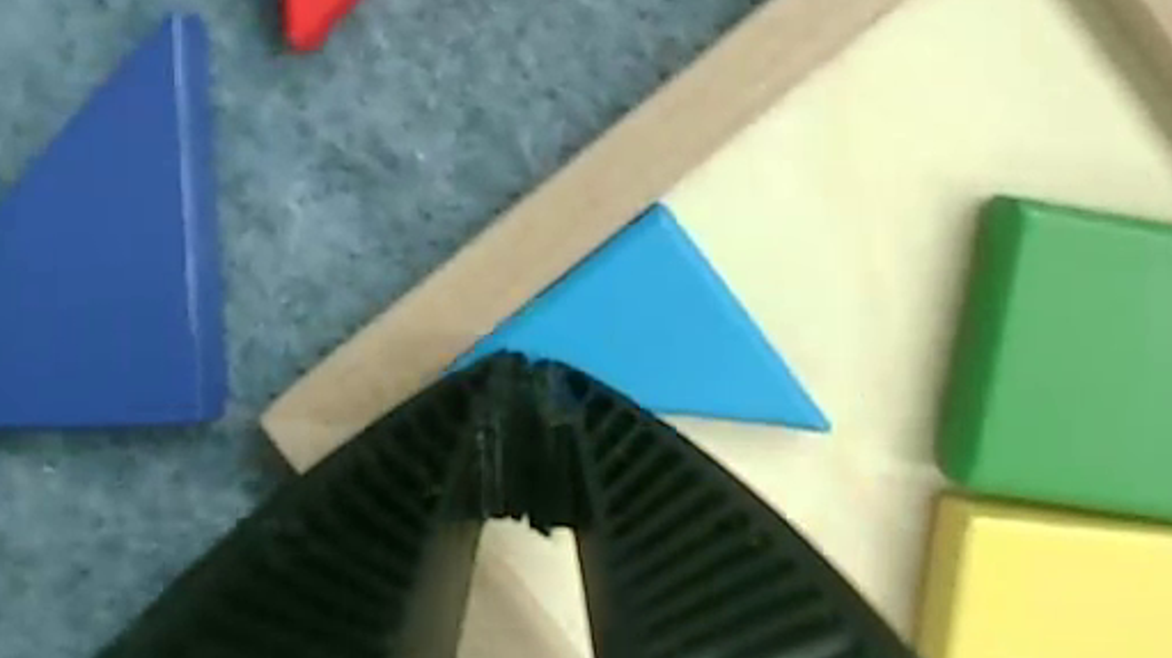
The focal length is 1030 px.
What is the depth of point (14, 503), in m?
0.130
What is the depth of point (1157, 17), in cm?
12.3
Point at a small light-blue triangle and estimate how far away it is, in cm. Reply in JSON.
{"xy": [645, 315], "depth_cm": 12.3}
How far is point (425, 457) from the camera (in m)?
0.104
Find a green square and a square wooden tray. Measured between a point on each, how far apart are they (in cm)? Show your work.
Green square: at (1113, 335), depth ≈ 12.4 cm
Square wooden tray: at (1021, 33), depth ≈ 12.9 cm
Gap in the image plane ≈ 3.8 cm
Depth gap = 12.9 - 12.4 = 0.5 cm
Total distance = sqrt(gap in the image plane^2 + depth gap^2) = sqrt(3.8^2 + 0.5^2) = 3.8 cm
